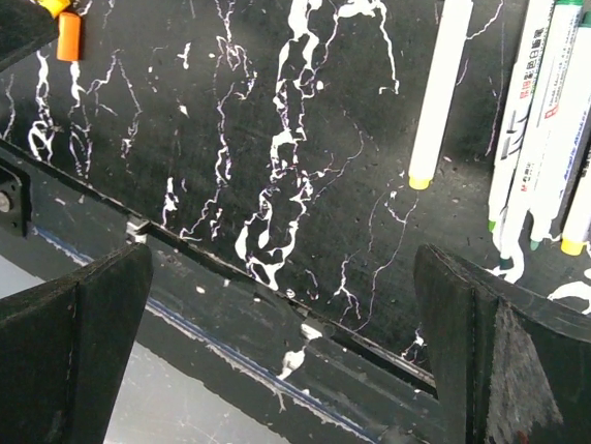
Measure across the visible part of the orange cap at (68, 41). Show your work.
Actual size: about 3.1 cm
Edge pixels: (67, 60), (70, 13)
Size in pixels = sqrt((70 - 67)^2 + (60 - 13)^2) = 47 px
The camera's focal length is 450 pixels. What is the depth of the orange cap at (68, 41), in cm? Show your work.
Distance = focal length * actual size / size in pixels = 450 * 3.1 / 47 = 29.7 cm
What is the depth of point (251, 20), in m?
0.25
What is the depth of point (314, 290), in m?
0.30
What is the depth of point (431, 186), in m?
0.24
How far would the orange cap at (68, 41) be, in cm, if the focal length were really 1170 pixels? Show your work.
Distance = focal length * actual size / size in pixels = 1170 * 3.1 / 47 = 77.2 cm
